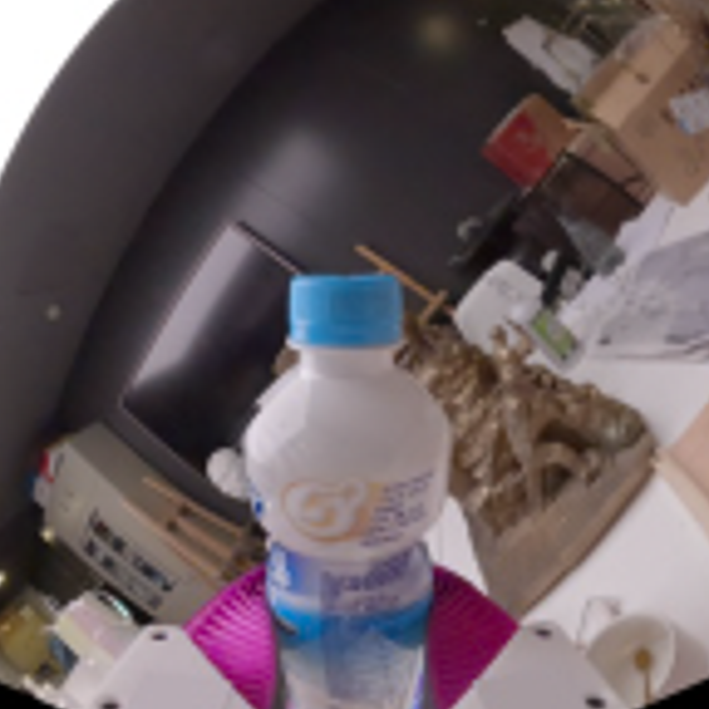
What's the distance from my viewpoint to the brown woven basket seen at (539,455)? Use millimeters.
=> The camera is 430 millimeters from the brown woven basket seen at (539,455).
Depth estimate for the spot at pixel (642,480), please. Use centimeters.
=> Approximately 36.0 centimeters.
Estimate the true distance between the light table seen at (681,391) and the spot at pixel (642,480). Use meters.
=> The distance is about 0.128 meters.
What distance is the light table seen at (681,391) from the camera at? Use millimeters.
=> It's 395 millimeters away.
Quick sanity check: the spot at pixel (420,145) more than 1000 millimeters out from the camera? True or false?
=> True.
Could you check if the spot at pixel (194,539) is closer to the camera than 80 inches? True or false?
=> False.
